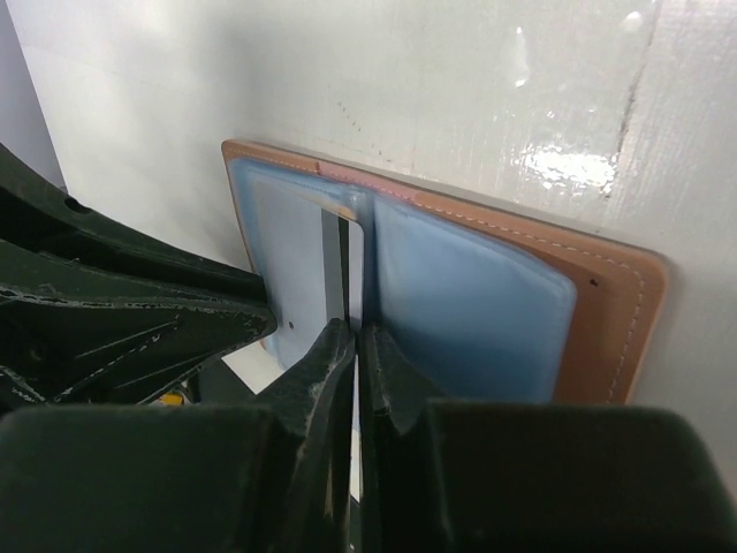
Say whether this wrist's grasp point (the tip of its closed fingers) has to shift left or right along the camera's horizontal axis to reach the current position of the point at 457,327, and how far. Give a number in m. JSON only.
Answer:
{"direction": "right", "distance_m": 0.026}

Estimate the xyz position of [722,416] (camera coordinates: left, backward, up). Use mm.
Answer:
(-67, -83, -27)

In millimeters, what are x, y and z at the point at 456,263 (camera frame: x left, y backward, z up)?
(-22, -110, 2)

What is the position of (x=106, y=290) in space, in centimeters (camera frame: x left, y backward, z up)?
(8.5, -14.8, -0.6)

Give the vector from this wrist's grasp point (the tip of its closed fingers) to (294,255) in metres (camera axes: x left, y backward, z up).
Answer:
(0.023, -0.013, 0.025)

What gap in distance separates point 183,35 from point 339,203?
121mm

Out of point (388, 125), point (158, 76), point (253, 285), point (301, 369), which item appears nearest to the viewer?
point (301, 369)

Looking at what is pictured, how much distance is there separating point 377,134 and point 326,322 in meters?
0.068

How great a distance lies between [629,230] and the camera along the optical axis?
85 millimetres

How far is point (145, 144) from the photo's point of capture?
26.9 centimetres

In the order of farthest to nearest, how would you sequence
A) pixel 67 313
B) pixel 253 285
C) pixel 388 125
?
pixel 253 285
pixel 67 313
pixel 388 125

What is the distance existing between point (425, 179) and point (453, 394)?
2.37 inches

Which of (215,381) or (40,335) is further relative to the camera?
(215,381)

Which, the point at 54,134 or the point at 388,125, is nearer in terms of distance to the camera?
the point at 388,125

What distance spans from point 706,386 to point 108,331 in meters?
0.172

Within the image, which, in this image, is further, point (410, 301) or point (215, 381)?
point (215, 381)

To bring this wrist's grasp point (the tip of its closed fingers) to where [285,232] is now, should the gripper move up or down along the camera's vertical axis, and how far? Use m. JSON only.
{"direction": "up", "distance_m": 0.033}

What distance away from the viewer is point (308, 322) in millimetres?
171

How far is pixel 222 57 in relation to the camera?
0.564 feet

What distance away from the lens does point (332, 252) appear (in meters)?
0.142

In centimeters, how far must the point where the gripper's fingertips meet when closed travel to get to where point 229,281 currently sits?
6.6

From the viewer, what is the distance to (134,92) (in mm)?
255

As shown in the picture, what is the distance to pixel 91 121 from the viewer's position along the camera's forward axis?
343 millimetres

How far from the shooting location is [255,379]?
0.859ft

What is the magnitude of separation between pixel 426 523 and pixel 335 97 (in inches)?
4.88

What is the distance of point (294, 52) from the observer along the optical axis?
0.140 m

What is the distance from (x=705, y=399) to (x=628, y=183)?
1.71 inches
